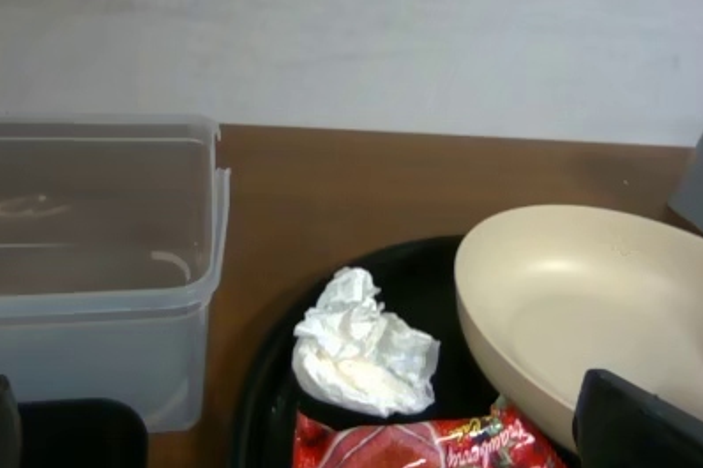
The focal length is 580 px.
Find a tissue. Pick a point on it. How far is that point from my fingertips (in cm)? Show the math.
Where the fingertips would meet: pixel (300, 403), depth ≈ 9.5 cm
Tissue: pixel (364, 359), depth ≈ 29.6 cm
Ahead = object depth - fingertip depth = 29.6 - 9.5 = 20.1 cm
Right of the fingertips ≈ 3.1 cm
Down from the fingertips ≈ 4.8 cm
Straight-line distance = √(ahead² + right² + down²) = √(20.1² + 3.1² + 4.8²) = 20.9 cm
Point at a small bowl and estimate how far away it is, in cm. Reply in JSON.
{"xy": [596, 288], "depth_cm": 39.4}
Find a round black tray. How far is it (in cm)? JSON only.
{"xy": [408, 267], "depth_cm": 40.9}
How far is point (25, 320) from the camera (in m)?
0.216
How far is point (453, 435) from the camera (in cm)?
25.2
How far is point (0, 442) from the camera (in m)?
0.089
